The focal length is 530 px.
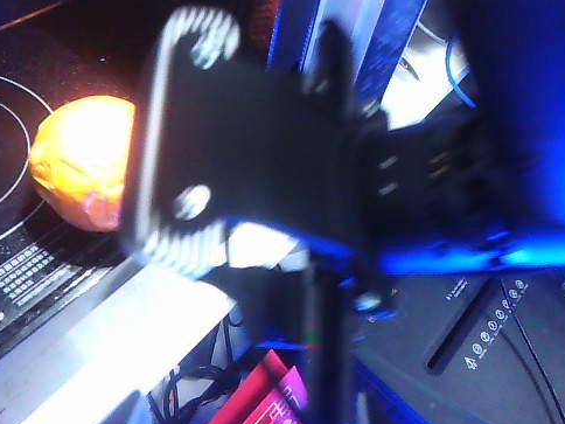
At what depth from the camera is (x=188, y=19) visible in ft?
0.47

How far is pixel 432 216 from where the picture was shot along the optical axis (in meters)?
0.17

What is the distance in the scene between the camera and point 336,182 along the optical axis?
18.4cm

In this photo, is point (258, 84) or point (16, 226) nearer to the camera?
point (258, 84)

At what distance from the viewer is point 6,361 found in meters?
0.29

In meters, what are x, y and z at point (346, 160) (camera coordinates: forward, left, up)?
(0.190, -0.023, 0.019)

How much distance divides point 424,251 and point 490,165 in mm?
36

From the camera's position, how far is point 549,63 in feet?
0.37

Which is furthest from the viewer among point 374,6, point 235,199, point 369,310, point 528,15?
point 374,6

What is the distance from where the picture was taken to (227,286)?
211 millimetres

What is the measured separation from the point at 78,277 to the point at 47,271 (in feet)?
0.06

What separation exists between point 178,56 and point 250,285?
9.1cm

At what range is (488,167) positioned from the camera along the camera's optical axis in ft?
0.53

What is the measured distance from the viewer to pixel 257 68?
159mm

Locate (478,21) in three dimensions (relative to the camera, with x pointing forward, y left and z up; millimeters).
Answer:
(118, -45, 43)

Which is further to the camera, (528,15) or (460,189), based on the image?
(460,189)

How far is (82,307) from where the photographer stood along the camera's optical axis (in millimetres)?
315

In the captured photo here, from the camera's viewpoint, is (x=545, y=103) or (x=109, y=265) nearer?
(x=545, y=103)

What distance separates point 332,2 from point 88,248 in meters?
0.21

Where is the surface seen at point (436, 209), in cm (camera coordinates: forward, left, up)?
(16.7, -4.9, 0.1)

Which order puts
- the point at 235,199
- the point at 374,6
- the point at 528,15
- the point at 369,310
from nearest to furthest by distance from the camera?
the point at 528,15 → the point at 235,199 → the point at 369,310 → the point at 374,6

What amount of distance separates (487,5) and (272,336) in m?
0.13
